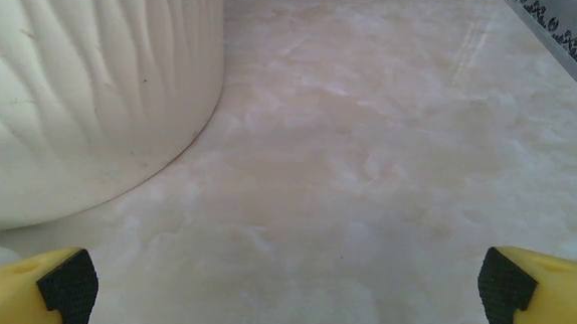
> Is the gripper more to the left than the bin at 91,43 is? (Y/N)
N
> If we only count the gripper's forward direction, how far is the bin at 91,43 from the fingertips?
6.9 centimeters forward.
